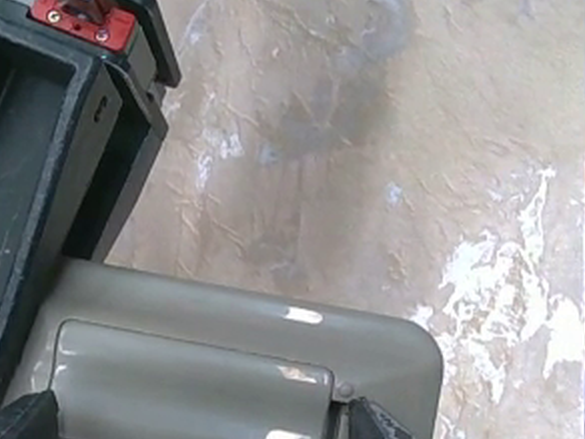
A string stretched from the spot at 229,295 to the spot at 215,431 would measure 3 centimetres.
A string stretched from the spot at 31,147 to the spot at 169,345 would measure 5 centimetres.
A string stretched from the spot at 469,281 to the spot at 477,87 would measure 8 centimetres.
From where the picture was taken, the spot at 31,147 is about 15 centimetres away.
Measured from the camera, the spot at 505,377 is 28 centimetres away.
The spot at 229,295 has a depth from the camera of 15 centimetres.
